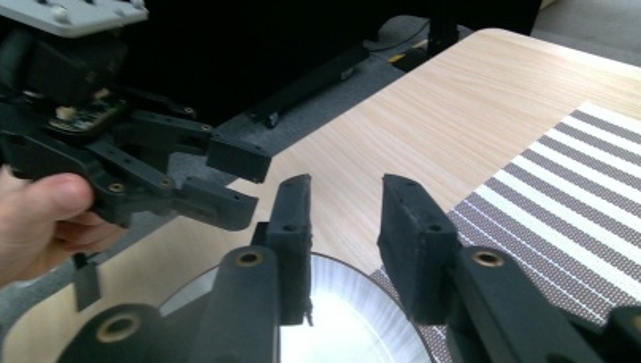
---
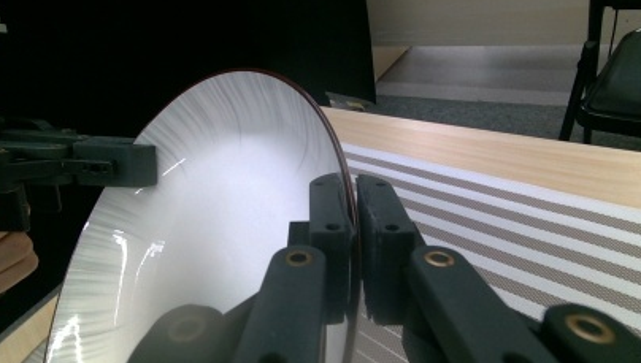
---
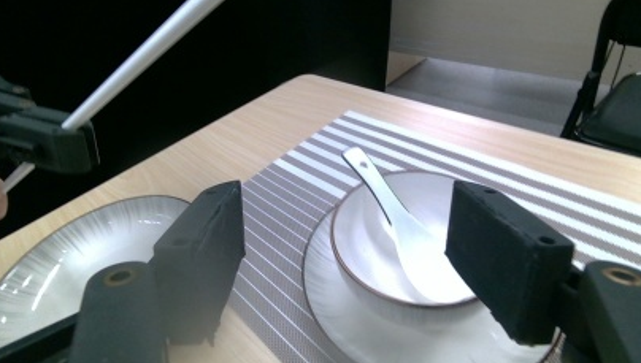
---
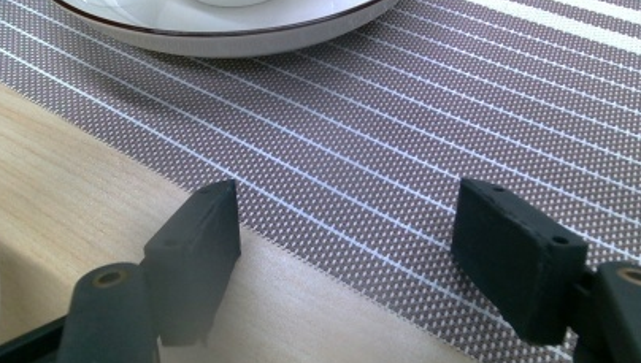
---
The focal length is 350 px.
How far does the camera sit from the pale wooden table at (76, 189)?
approx. 0.117 m
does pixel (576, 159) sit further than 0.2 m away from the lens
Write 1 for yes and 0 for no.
0
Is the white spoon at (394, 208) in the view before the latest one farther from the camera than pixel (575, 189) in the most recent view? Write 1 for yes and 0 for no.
1
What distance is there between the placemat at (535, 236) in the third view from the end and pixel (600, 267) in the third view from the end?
approx. 0.046 m
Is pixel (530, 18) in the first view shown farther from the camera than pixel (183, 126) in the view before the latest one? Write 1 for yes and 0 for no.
0
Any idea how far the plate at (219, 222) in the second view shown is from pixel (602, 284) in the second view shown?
approx. 0.267 m
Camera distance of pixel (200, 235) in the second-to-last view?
approx. 0.061 m
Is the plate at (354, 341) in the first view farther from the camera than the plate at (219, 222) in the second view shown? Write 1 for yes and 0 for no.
1
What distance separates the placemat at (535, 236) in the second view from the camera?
approx. 0.287 m
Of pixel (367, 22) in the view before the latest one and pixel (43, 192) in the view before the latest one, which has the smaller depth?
pixel (43, 192) in the view before the latest one
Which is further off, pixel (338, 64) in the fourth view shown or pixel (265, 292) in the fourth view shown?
pixel (338, 64) in the fourth view shown
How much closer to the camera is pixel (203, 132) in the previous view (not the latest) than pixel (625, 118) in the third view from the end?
0.169 m
